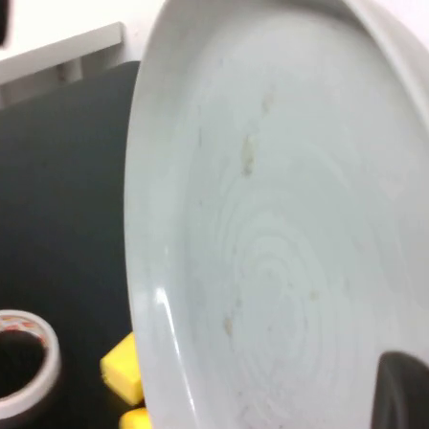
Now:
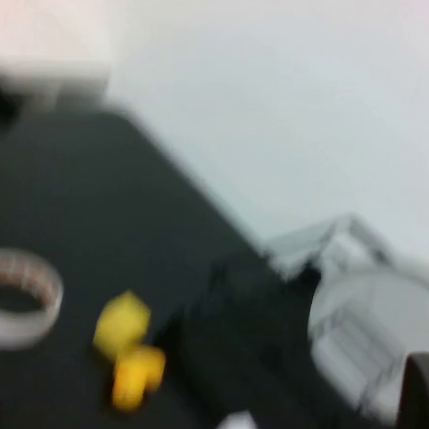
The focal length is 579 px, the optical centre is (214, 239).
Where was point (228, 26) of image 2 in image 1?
out of view
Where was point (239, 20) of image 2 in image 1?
out of view
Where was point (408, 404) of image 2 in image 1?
on the gripper
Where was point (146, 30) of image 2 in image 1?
out of view
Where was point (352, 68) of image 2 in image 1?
out of view
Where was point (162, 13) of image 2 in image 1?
out of view
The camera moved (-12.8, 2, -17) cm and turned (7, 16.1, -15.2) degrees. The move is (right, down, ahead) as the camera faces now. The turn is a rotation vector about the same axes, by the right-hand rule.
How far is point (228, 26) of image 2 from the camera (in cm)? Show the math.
Match in image 1: out of view, so can't triangulate
Depth ~ 83.0 cm
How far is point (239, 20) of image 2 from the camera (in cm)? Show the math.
Match in image 1: out of view, so can't triangulate
Depth ~ 81.5 cm
